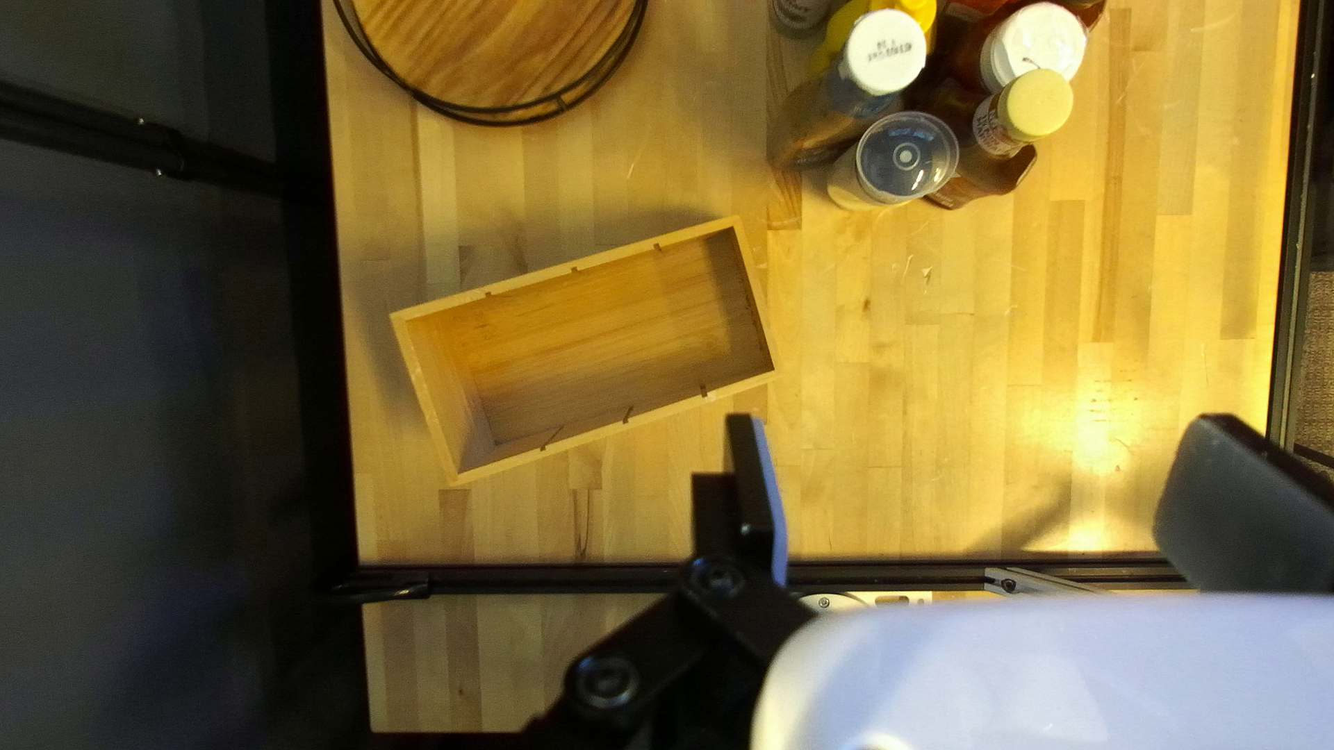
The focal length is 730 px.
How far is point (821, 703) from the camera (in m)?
0.071
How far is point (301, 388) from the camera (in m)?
0.803
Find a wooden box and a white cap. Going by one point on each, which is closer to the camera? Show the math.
Wooden box: pixel (577, 350), depth ≈ 60.2 cm
White cap: pixel (886, 40), depth ≈ 37.5 cm
Compare the depths: 37.5 < 60.2
Closer to the camera: white cap
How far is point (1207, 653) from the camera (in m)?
0.073
